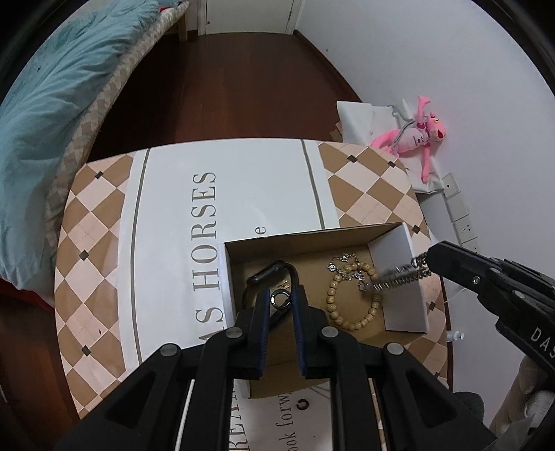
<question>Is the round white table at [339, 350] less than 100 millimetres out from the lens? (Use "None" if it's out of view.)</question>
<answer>None</answer>
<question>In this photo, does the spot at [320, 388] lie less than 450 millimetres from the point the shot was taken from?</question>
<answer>Yes</answer>
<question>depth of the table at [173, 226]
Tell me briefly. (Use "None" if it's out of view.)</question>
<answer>Roughly 223 millimetres from the viewpoint.</answer>
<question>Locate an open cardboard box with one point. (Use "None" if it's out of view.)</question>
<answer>[399, 243]</answer>
